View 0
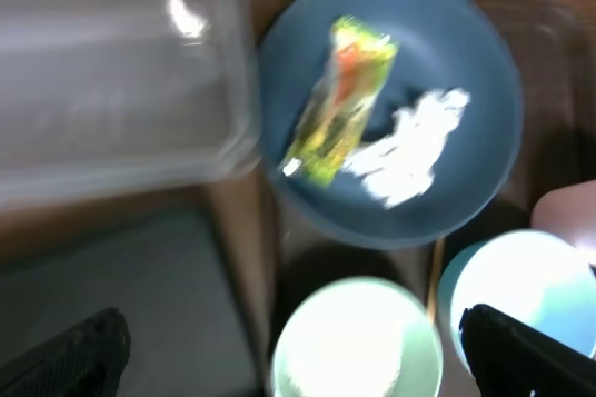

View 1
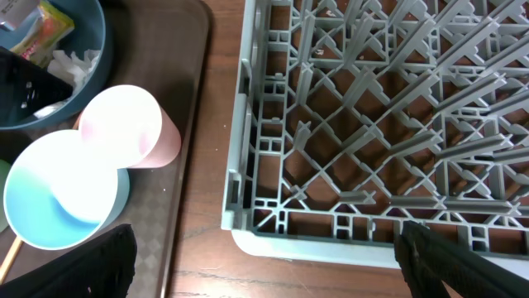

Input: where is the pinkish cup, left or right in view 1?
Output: Left
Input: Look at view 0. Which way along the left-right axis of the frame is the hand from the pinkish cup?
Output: Left
